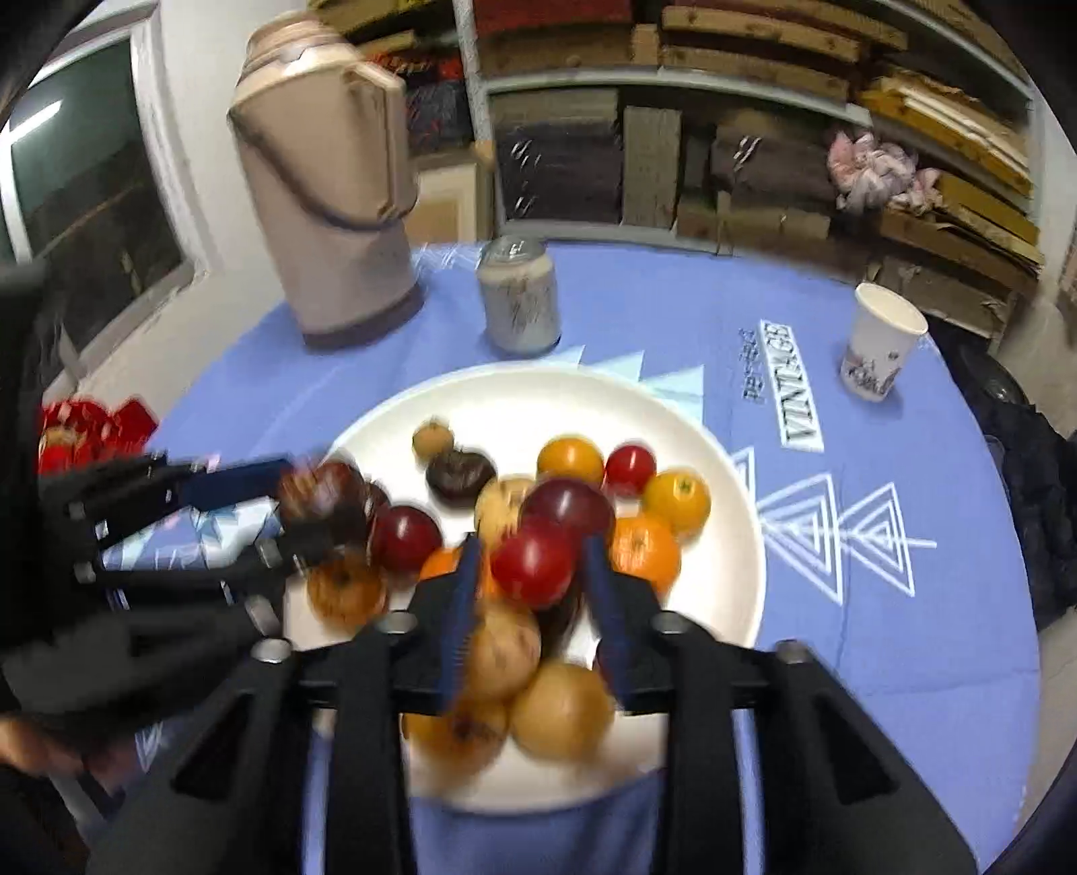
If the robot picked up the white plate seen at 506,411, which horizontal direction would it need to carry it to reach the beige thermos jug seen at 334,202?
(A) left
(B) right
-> (A)
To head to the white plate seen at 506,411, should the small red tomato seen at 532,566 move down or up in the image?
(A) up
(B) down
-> (A)
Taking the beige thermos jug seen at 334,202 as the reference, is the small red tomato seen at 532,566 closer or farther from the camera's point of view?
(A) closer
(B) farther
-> (A)
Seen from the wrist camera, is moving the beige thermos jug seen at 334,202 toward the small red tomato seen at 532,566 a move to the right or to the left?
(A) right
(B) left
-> (A)
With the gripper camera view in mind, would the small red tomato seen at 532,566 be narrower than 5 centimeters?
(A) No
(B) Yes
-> (B)
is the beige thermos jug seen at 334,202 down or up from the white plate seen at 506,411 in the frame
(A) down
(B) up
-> (B)
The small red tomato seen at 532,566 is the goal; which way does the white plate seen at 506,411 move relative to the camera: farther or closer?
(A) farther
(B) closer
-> (B)
